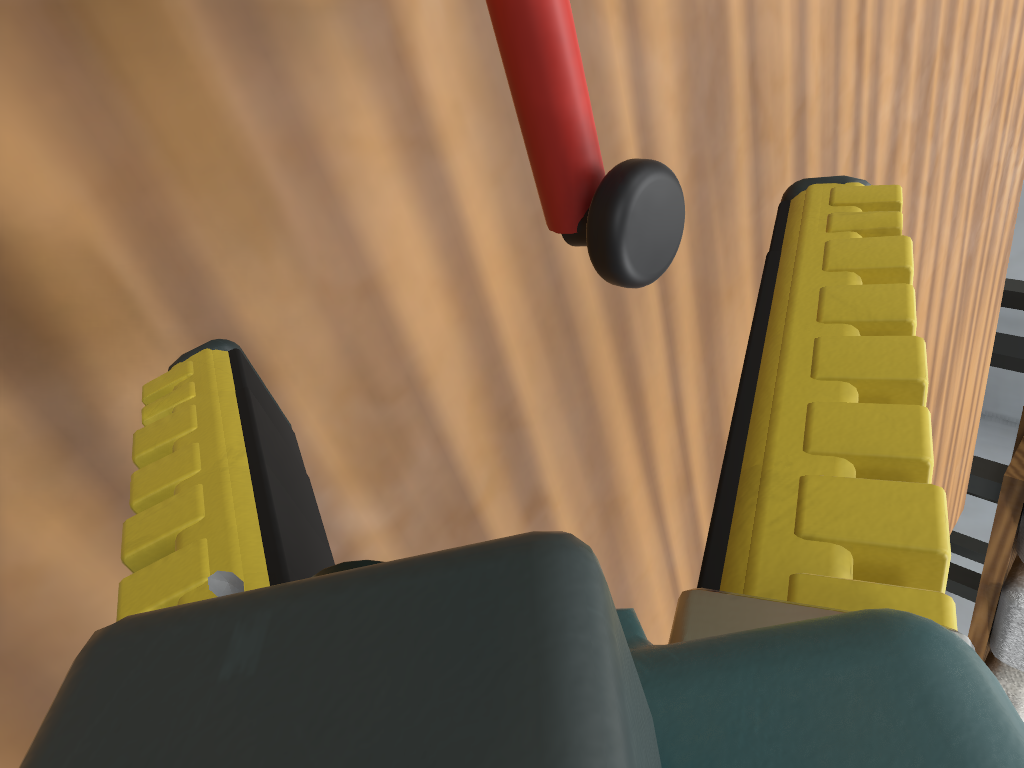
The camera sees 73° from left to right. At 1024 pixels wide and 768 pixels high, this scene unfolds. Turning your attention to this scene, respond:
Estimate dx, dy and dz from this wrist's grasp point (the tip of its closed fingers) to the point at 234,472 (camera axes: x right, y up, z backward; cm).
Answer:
(-4.2, -2.6, 3.7)

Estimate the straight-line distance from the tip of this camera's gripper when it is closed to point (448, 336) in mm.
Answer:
89

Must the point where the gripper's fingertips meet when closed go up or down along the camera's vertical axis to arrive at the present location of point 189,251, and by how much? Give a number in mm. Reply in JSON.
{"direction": "up", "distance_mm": 19}

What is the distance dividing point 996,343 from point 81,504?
490.9 cm

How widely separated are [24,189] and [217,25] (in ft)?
0.179

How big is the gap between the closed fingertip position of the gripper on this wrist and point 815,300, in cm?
6.3

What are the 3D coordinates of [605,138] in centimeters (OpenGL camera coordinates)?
(3.5, 9.1, -25.7)

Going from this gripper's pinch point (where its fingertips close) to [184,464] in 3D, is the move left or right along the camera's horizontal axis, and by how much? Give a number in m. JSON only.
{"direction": "left", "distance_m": 0.051}

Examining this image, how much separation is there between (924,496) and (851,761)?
0.109ft

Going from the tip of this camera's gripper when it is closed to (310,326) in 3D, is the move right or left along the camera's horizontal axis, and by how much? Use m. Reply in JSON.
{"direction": "left", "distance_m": 0.055}

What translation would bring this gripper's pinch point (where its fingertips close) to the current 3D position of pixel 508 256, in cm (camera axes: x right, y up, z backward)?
(-0.1, 3.1, -9.6)

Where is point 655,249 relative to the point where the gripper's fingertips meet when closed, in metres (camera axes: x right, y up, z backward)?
(0.032, 0.017, -0.010)

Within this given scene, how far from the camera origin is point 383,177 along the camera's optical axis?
195 millimetres

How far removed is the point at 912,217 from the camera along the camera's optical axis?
20.99 inches

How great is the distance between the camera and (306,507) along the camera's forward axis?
0.122 m

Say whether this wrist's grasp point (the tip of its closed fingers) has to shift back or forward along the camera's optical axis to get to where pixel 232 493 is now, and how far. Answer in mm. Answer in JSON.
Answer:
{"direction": "back", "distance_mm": 41}

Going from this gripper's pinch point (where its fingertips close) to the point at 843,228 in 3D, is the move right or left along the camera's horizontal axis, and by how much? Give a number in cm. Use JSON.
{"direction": "right", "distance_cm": 5.2}

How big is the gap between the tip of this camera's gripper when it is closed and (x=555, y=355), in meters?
0.130

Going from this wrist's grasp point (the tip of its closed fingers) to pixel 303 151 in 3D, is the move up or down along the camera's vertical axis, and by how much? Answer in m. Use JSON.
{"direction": "up", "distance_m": 0.047}

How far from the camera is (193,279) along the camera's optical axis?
0.543 feet
